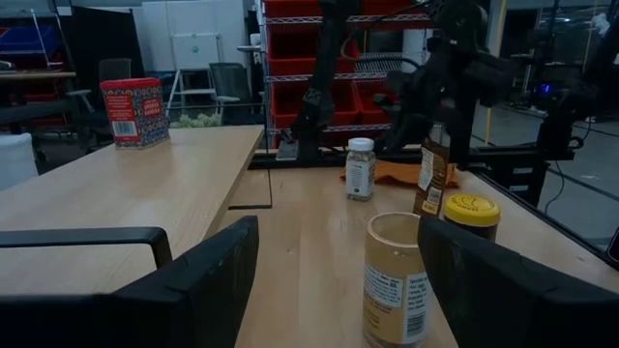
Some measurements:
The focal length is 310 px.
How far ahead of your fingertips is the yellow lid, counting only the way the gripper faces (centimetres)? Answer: 16.7 cm
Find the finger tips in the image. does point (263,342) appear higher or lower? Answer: Lower
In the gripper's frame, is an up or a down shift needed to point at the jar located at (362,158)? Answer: Down
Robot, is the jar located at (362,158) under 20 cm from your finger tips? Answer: No
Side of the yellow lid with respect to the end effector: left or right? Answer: Right
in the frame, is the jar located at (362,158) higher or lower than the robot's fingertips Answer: Higher
